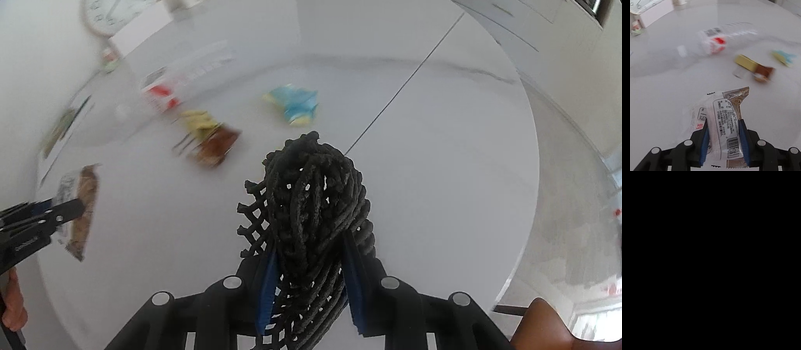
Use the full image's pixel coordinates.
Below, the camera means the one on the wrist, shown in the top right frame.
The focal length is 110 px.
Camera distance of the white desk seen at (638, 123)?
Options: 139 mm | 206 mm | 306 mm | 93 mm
206 mm
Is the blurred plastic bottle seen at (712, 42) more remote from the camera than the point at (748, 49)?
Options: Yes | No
No
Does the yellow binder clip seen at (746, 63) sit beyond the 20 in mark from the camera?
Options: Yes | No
No
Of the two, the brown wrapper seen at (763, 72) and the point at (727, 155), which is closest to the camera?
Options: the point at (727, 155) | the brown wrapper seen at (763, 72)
the point at (727, 155)
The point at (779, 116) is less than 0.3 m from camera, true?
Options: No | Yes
Yes
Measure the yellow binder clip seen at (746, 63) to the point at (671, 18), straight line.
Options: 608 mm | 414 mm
414 mm
